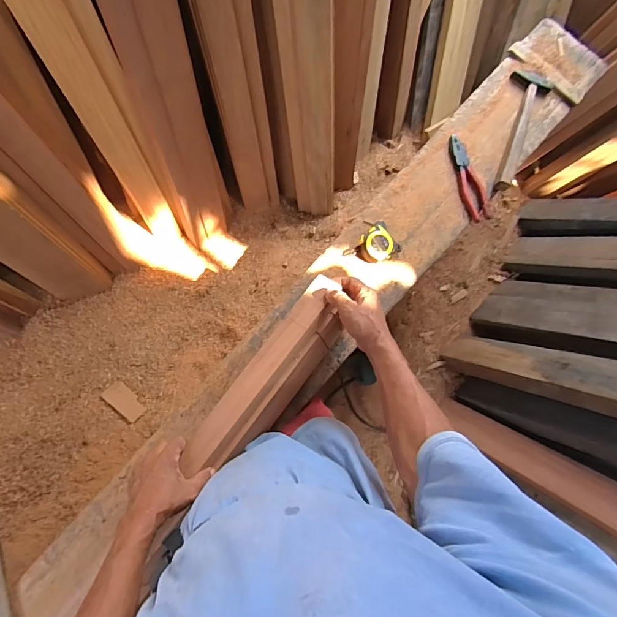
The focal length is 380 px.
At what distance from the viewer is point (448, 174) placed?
2.732 feet

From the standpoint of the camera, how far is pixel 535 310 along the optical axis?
1.186 m

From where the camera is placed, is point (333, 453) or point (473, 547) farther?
point (333, 453)

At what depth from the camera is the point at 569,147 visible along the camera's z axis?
127.3 cm

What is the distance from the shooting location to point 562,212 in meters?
1.269

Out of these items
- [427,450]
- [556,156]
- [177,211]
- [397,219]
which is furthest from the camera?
[556,156]

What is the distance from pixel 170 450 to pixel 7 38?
0.658m

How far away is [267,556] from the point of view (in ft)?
1.021

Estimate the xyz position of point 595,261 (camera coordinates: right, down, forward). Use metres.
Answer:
(0.812, -0.131, 1.156)

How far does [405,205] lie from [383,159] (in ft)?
1.839

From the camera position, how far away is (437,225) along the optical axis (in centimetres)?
82.1

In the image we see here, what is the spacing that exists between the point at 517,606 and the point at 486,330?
1268mm

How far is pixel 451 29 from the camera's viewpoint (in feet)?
3.717

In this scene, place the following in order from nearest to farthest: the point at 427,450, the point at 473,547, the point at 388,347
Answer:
the point at 473,547 < the point at 427,450 < the point at 388,347

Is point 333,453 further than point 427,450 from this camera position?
Yes

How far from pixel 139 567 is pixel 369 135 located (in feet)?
4.002

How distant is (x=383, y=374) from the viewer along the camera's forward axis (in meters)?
0.537

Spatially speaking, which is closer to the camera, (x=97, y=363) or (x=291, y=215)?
(x=97, y=363)

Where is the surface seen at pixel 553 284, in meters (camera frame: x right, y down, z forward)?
(0.749, -0.072, 1.237)

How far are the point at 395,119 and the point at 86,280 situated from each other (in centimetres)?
104.8

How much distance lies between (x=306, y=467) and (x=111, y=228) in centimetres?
67.7

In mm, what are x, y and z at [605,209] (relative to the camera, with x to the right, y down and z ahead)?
(862, -289, 1191)

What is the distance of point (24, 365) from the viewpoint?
82.1cm
